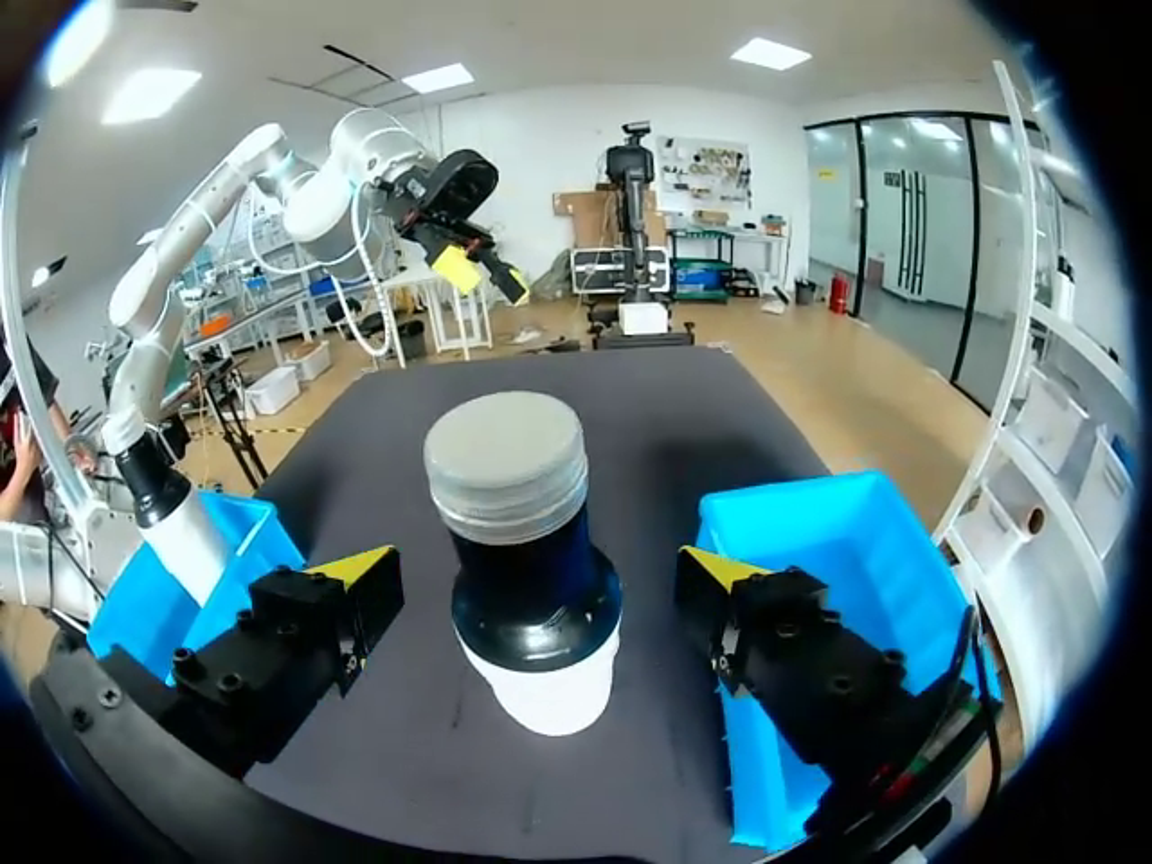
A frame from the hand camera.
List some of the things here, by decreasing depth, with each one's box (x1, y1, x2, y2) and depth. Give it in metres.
1. blue plastic bin: [675, 268, 722, 290]; 3.641 m
2. cardboard box: [553, 189, 666, 248]; 3.556 m
3. white pegboard: [655, 135, 752, 212]; 3.489 m
4. red fire extinguisher: [830, 272, 850, 315]; 3.109 m
5. white plastic bin: [293, 340, 331, 382]; 2.739 m
6. white plastic bin: [247, 367, 301, 416]; 2.304 m
7. black and white bottle: [425, 391, 623, 736]; 0.101 m

